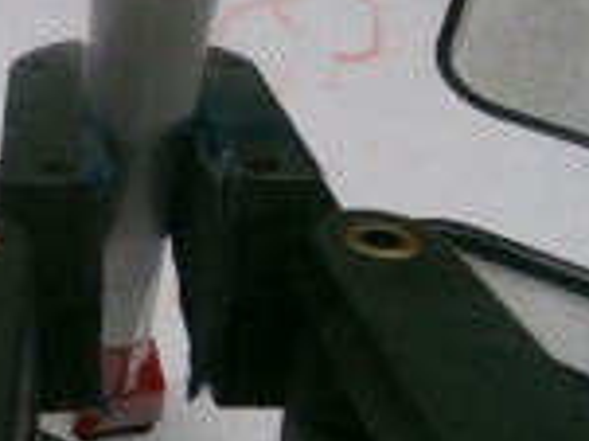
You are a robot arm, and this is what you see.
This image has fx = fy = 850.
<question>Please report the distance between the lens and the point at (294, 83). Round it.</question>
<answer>9 inches</answer>
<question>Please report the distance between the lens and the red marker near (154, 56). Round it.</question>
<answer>3 inches</answer>
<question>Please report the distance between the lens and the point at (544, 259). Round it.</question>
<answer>8 inches</answer>
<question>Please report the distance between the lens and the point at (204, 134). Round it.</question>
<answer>4 inches</answer>
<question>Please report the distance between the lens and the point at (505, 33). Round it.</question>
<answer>10 inches</answer>
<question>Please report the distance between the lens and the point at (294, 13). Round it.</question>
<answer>9 inches</answer>
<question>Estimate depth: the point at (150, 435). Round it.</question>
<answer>6 inches</answer>
